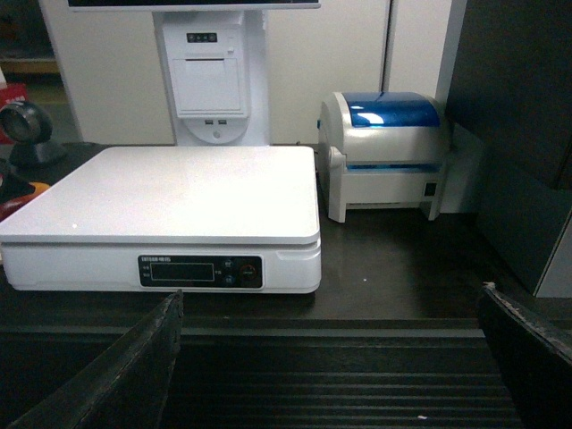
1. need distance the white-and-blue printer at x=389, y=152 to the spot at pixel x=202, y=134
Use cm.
34.6
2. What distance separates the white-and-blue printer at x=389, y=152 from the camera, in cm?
50.1
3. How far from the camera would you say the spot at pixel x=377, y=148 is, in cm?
50.0
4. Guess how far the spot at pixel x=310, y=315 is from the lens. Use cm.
38.9
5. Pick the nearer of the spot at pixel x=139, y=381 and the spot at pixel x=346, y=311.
spot at pixel x=139, y=381
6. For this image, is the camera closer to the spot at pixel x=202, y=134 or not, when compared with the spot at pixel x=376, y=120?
no
